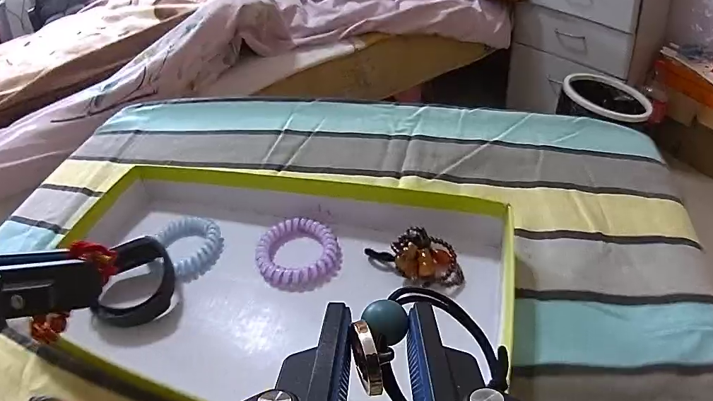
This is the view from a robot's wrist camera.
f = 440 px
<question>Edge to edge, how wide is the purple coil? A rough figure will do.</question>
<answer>approximately 0.05 m</answer>
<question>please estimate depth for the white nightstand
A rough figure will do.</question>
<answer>approximately 0.99 m</answer>
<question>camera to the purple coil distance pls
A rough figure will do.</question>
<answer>approximately 0.24 m</answer>
